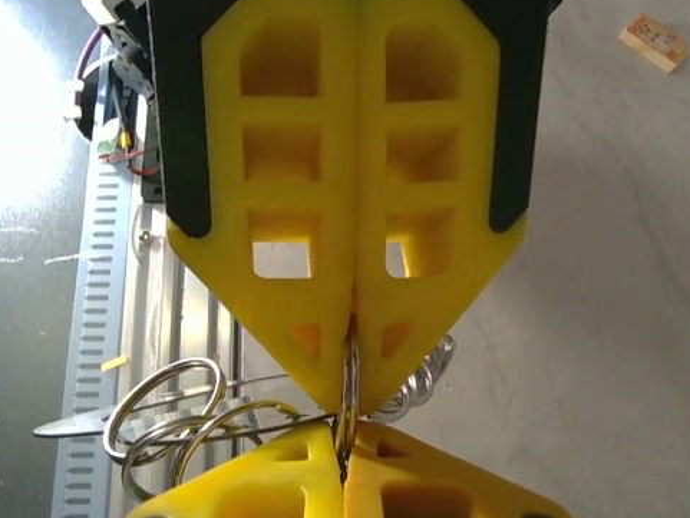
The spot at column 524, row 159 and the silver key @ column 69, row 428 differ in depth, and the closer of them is the spot at column 524, row 159.
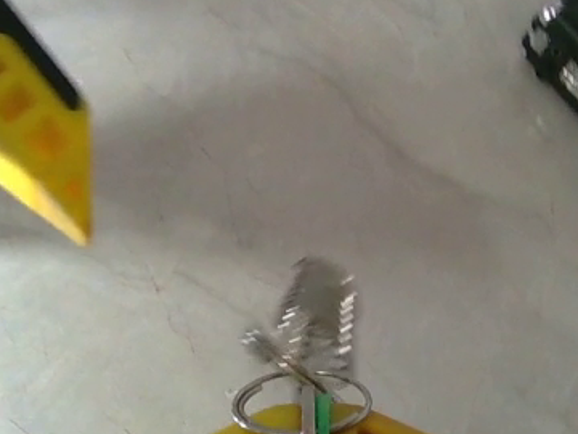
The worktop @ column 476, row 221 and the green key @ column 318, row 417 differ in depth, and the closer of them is the green key.
